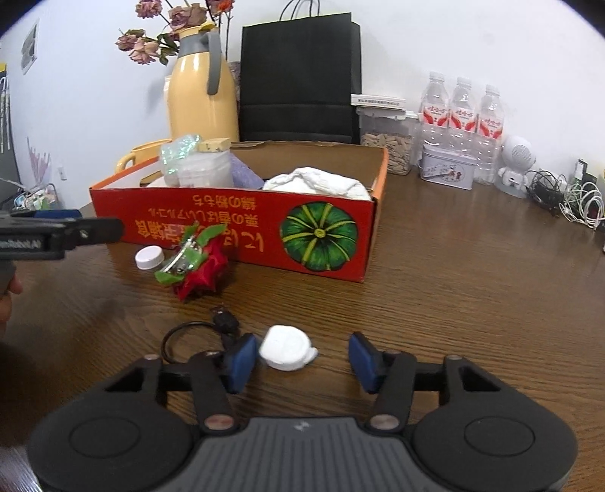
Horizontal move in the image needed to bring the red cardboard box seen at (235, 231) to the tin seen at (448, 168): right.
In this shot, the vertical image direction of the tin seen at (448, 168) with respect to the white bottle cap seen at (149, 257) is up.
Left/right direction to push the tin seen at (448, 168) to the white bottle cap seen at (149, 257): left.
